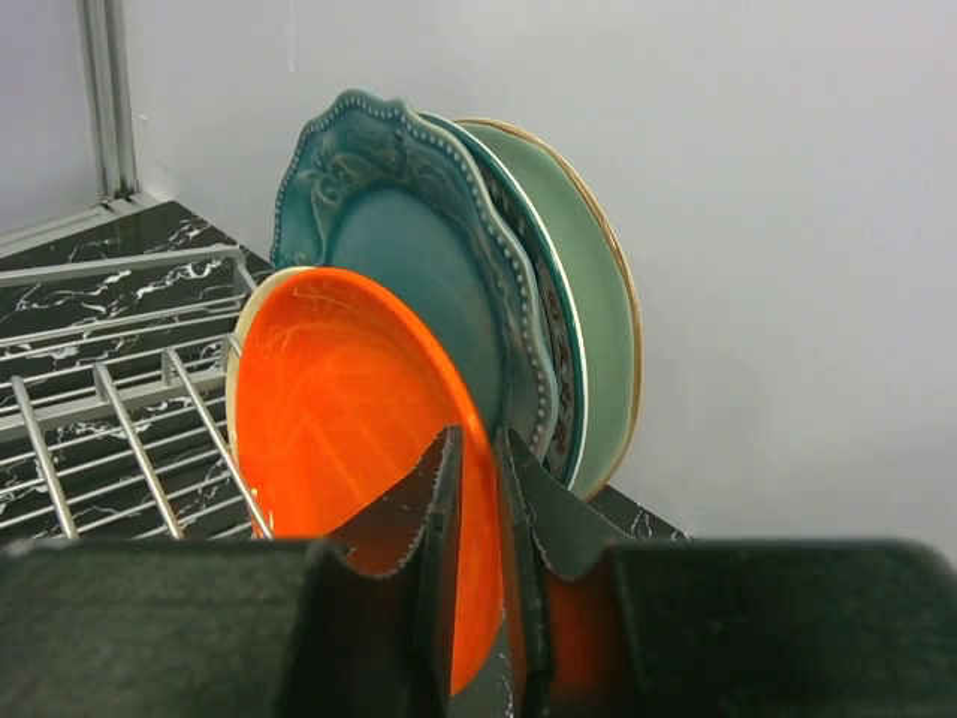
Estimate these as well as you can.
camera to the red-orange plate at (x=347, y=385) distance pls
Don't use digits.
Twenty centimetres
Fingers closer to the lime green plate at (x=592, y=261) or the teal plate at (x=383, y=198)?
The lime green plate
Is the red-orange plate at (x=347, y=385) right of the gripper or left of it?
Left
